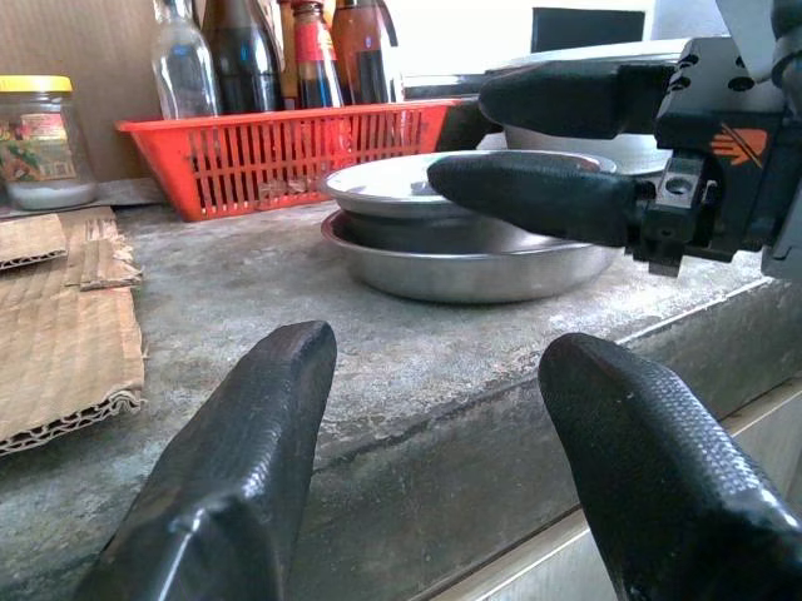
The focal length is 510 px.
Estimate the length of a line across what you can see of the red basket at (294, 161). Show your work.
Real size ≈ 25.8 cm
Edge pixels: (155, 171), (430, 152)
Apparent size = √((430 − 155)² + (171 − 152)²) = 276 px
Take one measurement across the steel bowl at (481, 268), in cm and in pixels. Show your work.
Real size ≈ 11.5 cm
Edge pixels: (342, 251), (587, 281)
Apparent size = √((587 − 342)² + (281 − 251)²) = 247 px
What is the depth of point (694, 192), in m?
0.128
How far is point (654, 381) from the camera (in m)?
0.074
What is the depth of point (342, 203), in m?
0.238
